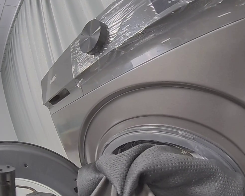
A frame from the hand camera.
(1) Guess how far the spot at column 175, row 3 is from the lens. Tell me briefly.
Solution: Maybe 12.7 cm.
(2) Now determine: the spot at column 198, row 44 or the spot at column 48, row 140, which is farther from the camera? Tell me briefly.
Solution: The spot at column 48, row 140 is the more distant one.
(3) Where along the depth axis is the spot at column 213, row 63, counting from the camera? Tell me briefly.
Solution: Close to 12.7 cm.
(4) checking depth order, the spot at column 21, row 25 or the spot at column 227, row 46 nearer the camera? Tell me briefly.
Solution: The spot at column 227, row 46 is nearer.
